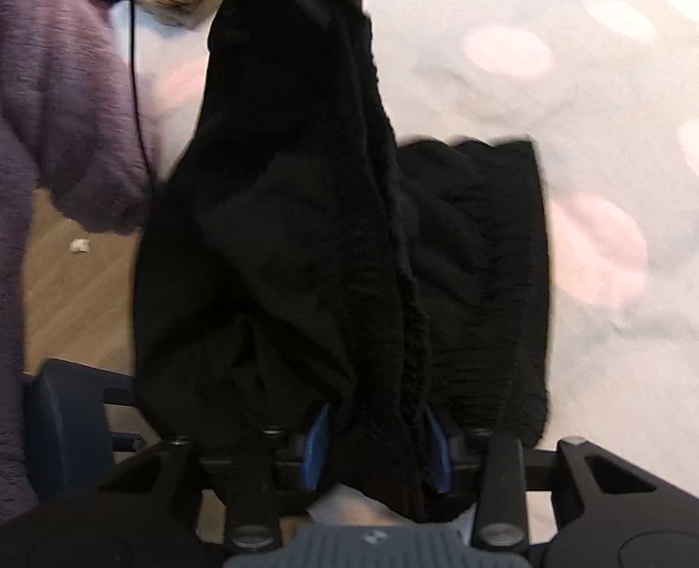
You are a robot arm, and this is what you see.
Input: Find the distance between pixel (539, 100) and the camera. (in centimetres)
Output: Looks like 27.5 cm.
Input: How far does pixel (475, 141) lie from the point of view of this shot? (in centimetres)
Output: Somewhere near 25.4 cm.
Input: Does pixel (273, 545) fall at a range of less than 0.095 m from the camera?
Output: Yes
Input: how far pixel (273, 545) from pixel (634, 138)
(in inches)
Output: About 12.9 in, straight-line.
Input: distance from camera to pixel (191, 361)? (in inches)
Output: That's 6.5 in.
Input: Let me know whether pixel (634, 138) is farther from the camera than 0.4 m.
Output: No
